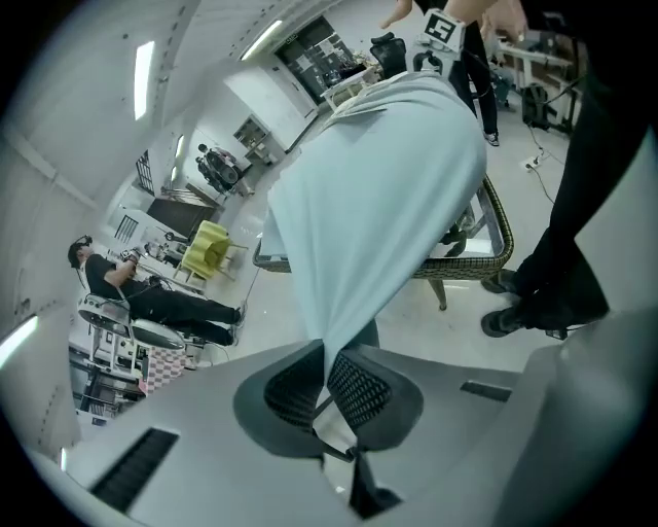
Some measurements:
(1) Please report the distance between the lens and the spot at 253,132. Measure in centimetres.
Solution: Estimated at 289.7 cm.
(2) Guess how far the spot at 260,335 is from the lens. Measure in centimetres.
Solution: The depth is 128.3 cm.
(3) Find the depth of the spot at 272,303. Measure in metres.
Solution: It's 1.360 m away.
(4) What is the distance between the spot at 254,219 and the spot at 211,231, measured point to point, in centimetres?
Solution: Around 99.2 cm.
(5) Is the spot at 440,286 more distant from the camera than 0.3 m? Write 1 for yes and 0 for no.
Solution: 1
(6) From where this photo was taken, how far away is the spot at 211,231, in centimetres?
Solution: It's about 160.1 cm away.
